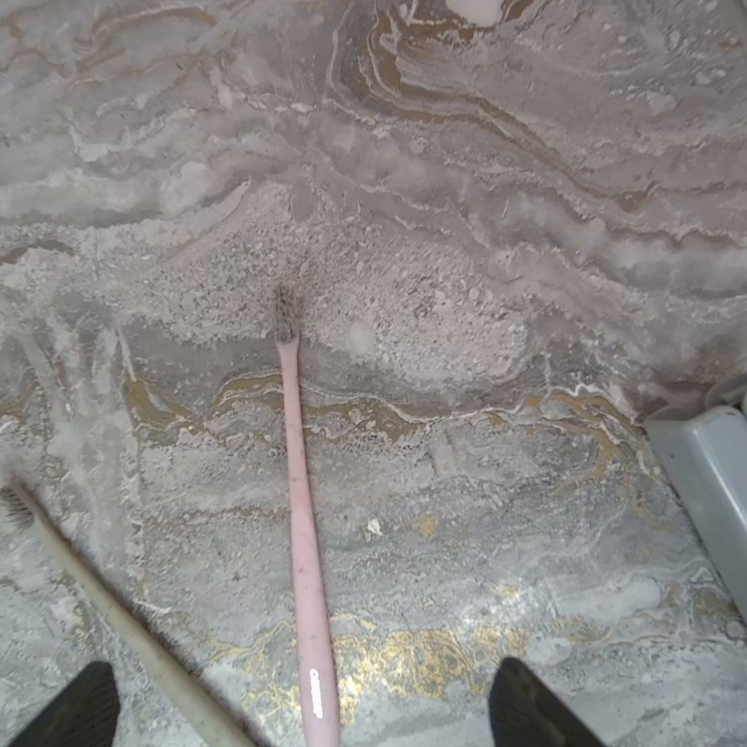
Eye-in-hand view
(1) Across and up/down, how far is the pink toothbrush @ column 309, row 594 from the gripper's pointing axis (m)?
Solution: You'd move 0.001 m to the left and 0.060 m down.
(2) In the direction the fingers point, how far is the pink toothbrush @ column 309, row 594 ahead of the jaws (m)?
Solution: The pink toothbrush @ column 309, row 594: 0.083 m.
